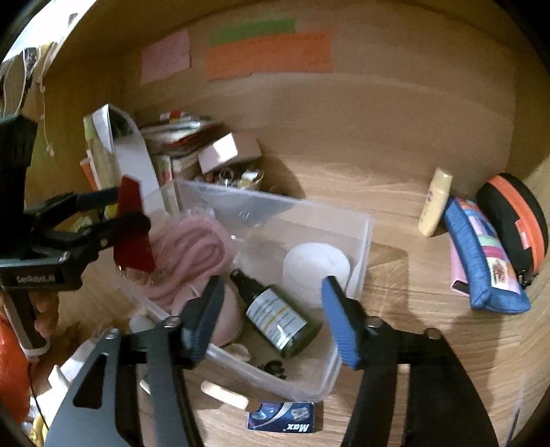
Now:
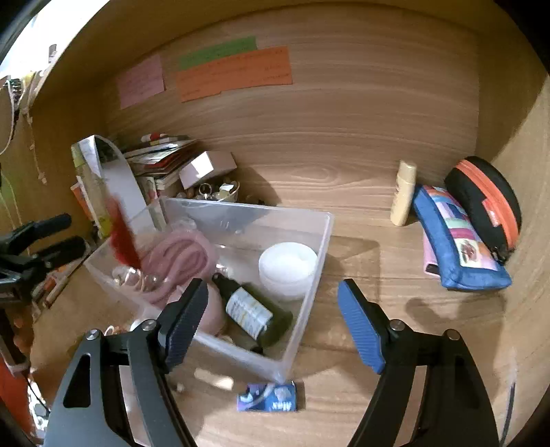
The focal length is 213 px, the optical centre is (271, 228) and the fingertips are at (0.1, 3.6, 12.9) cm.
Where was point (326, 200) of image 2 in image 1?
[354, 201]
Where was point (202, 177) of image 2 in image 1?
[224, 162]
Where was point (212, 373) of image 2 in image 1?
[222, 388]
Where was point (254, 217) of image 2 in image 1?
[279, 210]
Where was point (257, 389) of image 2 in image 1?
[272, 408]
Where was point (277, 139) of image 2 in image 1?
[309, 130]
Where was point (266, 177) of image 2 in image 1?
[293, 169]
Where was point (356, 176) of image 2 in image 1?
[388, 179]
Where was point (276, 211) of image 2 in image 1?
[304, 207]
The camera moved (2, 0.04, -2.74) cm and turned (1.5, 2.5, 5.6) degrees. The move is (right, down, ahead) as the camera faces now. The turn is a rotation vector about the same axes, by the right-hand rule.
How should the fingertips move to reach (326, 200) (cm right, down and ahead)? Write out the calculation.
Same point in image 1: (354, 201)
Lens distortion: too large to triangulate
Estimated depth ≈ 36.1 cm
Right of the camera ≈ 9.5 cm
Down from the camera ≈ -4.9 cm
Offset = (right, down, depth) - fingertips = (9.5, -4.9, 36.1) - (0.1, 3.6, 12.9) = (9.4, -8.5, 23.2) cm
Would closing now pinch that exact spot? no
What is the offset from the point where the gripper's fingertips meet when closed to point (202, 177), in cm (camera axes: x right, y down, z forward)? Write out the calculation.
Same point in image 1: (224, 162)
Lens distortion: small
Without the rotation = (224, 162) rotated by (-1.5, -2.5, -5.6) degrees = (209, 173)
Shift in x = 209 - 202 = 7 px, too small to triangulate
Estimated depth ≈ 31.0 cm
Right of the camera ≈ -10.7 cm
Down from the camera ≈ -8.0 cm
Offset = (right, down, depth) - fingertips = (-10.7, -8.0, 31.0) - (0.1, 3.6, 12.9) = (-10.8, -11.6, 18.1) cm
Would closing now pinch that exact spot? no
